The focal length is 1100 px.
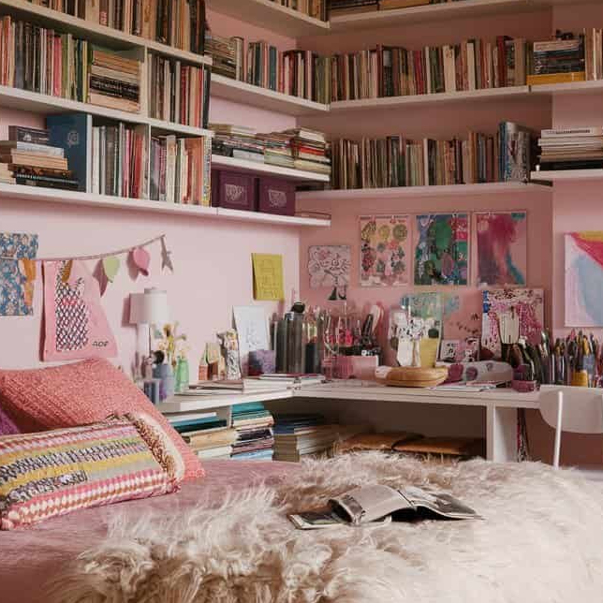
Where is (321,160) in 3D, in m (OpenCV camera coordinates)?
(0.09, -0.64, 4.96)

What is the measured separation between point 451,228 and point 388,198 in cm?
35

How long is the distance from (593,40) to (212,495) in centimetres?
253

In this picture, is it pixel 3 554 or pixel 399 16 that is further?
pixel 399 16

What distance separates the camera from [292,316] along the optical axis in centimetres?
498

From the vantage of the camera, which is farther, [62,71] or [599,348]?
[599,348]

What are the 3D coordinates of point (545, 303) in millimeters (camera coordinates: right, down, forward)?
(1040, 10, 4645)

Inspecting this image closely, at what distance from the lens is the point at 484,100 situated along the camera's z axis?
4.79m

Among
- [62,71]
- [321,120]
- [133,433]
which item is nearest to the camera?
[133,433]

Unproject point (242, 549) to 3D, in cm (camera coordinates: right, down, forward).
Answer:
(-11, 46, 206)

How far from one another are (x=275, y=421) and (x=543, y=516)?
2.21m

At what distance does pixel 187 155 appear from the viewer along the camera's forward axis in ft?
13.9

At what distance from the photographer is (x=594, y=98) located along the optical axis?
448 centimetres

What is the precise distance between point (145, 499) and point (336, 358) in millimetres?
2065

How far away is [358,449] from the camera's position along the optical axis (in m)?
4.59

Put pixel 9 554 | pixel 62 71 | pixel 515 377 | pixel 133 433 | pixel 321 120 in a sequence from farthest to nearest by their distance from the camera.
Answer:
pixel 321 120
pixel 515 377
pixel 62 71
pixel 133 433
pixel 9 554

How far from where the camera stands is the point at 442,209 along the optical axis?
492 cm

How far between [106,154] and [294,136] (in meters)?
1.19

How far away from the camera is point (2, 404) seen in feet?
10.3

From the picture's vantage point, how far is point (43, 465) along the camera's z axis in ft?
8.70

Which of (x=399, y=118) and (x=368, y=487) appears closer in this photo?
(x=368, y=487)

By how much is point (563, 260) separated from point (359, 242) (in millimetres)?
1013

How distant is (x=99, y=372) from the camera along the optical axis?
335cm
